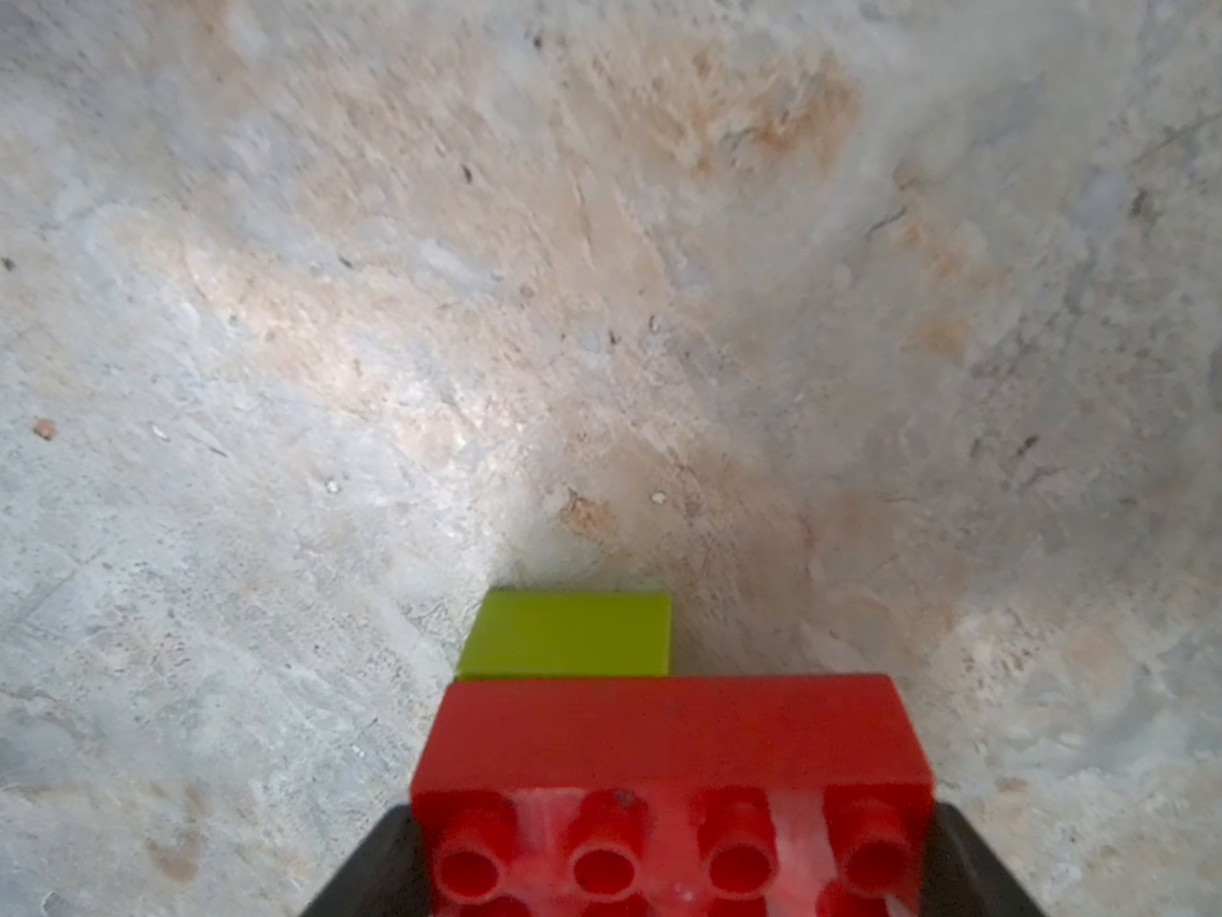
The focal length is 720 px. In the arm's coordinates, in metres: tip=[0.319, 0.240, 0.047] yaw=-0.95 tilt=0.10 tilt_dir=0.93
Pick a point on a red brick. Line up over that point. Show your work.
Red brick: at (668, 738)
Where the gripper would land: (663, 835)
Offset right in the picture: about 0.000 m
Offset up in the picture: about 0.016 m
Picture right, in the arm's axes = (cos(yaw), sin(yaw)) = (cos(-0.95), sin(-0.95)) = (0.582, -0.813)
Picture up, in the arm's axes = (-sin(yaw), cos(yaw)) = (0.813, 0.582)
Move = offset right * picture right + offset up * picture up = 0.000 * (0.582, -0.813) + 0.016 * (0.813, 0.582) = (0.013, 0.009) m
Target = tip + move = (0.319, 0.240) + (0.013, 0.009) = (0.332, 0.249) m
Distance to move = sqrt(0.013^2 + 0.009^2) = 0.016 m
Lined up before moving (within 0.02 m)? 0.016 < 0.02, so yes
